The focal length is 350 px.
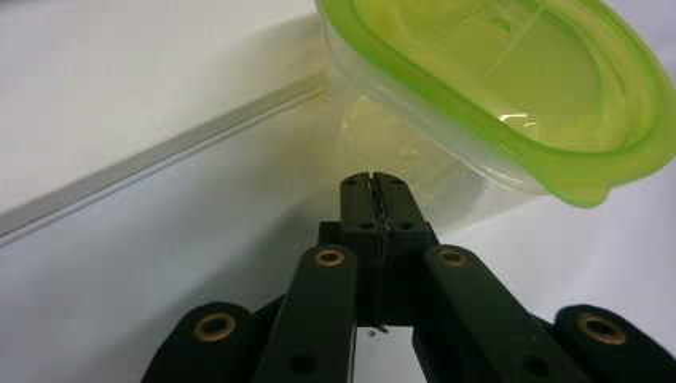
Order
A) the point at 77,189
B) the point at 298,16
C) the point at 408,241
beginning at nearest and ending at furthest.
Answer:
the point at 408,241 → the point at 77,189 → the point at 298,16

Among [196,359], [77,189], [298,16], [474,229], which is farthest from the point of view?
[298,16]

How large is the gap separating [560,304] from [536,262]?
1.7 centimetres

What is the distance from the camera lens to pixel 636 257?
0.148 metres

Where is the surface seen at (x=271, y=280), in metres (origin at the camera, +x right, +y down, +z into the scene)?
(-0.022, 0.029, 0.112)

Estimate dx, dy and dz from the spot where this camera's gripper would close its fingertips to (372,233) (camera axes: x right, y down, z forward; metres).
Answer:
(-0.002, 0.002, -0.036)

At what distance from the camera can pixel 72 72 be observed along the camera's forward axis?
4.54 inches

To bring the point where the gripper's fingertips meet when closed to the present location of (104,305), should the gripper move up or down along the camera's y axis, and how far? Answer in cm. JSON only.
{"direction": "down", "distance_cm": 2.5}

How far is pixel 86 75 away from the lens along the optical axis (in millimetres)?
116

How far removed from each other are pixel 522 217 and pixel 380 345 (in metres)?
0.083

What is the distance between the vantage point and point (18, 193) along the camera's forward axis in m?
0.095

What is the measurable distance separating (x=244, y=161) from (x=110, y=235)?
49 millimetres

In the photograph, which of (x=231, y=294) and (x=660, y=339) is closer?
(x=231, y=294)

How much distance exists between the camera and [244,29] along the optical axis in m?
0.142

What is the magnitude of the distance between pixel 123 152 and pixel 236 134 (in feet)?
0.131

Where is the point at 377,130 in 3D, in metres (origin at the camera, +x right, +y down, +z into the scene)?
(0.015, -0.025, 0.137)

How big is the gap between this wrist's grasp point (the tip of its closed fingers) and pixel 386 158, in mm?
31

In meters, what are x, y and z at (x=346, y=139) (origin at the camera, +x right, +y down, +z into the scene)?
(0.003, -0.021, 0.137)

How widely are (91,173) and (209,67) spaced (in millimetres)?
55

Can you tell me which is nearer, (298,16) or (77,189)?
(77,189)

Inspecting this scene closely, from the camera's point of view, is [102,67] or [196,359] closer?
[196,359]

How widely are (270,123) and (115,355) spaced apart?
3.62 inches

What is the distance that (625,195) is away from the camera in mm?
164

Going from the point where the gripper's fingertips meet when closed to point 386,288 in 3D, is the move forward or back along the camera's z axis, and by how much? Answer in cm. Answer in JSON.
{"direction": "back", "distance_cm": 3.7}

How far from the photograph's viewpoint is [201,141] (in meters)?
0.125

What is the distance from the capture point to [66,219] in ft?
0.352

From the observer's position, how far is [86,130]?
10.8 centimetres
